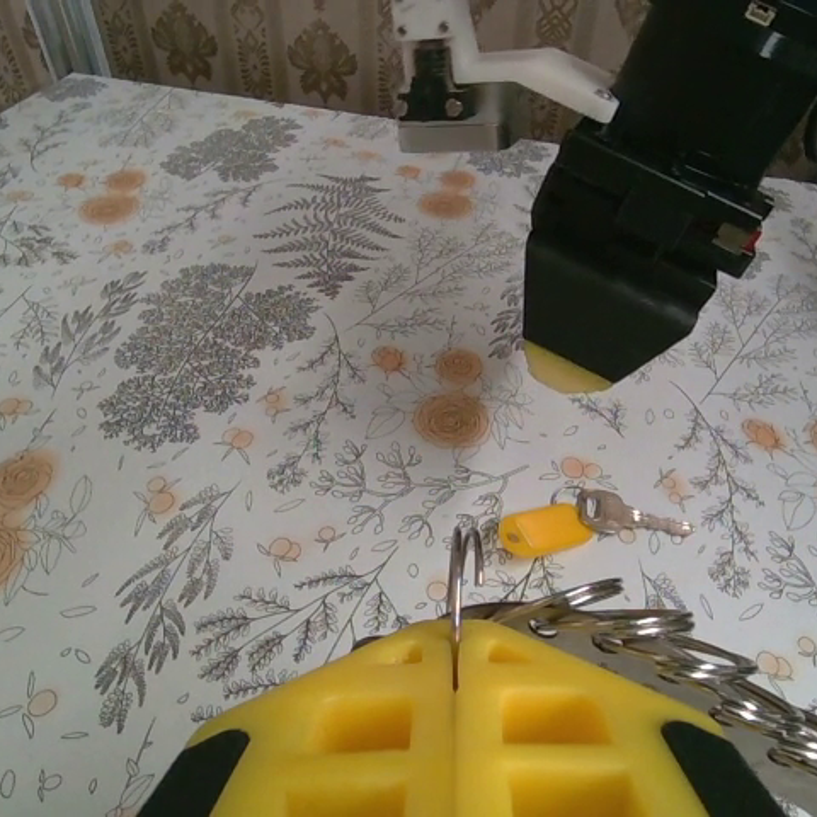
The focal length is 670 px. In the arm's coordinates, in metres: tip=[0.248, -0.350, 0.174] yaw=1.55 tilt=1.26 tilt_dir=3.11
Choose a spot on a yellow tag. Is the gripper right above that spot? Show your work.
Yellow tag: pixel (543, 530)
Where the gripper would land: below the image
Gap right in the image ≈ 0.045 m
Gap up in the image ≈ 0.125 m
Image right, in the arm's axes = (cos(yaw), sin(yaw)) = (cos(1.55), sin(1.55)) = (0.021, 1.000)
Image up, in the arm's axes = (-sin(yaw), cos(yaw)) = (-1.000, 0.021)
Move = gap right × image right + gap up × image up = 0.045 × (0.021, 1.000) + 0.125 × (-1.000, 0.021) = (-0.124, 0.048) m
New position = tip + move = (0.248, -0.350) + (-0.124, 0.048) = (0.124, -0.302) m
Distance to move = √((-0.124)² + 0.048²) = 0.133 m
Lined up (within 0.02 m)? 0.133 ≥ 0.02, so no
